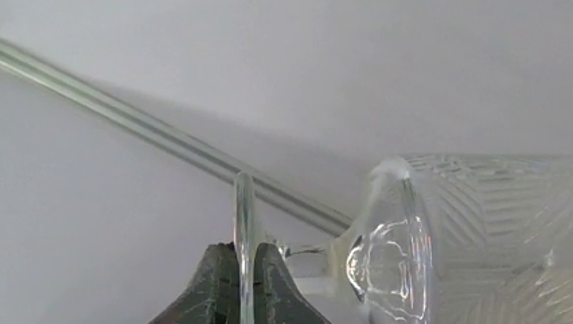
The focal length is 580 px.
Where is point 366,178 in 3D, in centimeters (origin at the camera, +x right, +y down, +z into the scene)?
(10.6, 2.2, 78.2)

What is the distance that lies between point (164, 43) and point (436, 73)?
12.82 inches

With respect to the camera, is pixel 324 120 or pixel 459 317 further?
pixel 324 120

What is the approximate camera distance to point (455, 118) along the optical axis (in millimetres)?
602

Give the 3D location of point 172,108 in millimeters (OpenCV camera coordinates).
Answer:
(-164, -77, 833)

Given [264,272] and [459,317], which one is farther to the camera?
[459,317]

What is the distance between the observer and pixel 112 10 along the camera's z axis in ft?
2.220

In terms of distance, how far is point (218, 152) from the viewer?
35.18 inches

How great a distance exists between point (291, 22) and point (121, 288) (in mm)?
461

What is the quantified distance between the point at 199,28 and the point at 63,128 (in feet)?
1.125

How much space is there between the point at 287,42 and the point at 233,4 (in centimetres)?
6.6

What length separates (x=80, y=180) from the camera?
84.7 centimetres

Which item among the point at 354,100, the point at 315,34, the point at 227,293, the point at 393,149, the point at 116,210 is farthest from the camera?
the point at 116,210

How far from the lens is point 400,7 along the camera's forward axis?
502mm

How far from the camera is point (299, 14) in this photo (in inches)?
22.05

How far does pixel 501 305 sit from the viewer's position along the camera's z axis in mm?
141

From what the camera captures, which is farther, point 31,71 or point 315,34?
point 31,71

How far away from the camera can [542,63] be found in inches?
19.41

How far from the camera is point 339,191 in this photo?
0.850 metres

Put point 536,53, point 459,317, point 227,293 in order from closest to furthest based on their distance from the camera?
1. point 227,293
2. point 459,317
3. point 536,53

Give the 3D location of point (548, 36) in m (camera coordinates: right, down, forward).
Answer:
(0.206, -0.098, 0.467)

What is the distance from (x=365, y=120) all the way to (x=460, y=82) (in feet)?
0.458

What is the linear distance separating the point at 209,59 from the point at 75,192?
313 mm
